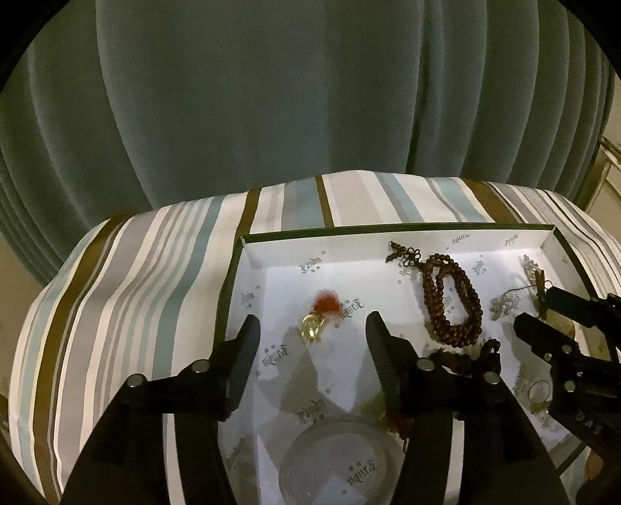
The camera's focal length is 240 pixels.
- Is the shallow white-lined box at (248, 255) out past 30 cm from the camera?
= nope
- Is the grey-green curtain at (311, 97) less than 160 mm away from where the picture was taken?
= nope
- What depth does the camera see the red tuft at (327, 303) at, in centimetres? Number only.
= 16.3
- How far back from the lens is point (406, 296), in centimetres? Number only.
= 16.4
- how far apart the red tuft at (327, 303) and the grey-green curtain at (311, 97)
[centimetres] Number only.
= 40.1
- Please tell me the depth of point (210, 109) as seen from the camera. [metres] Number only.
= 0.369
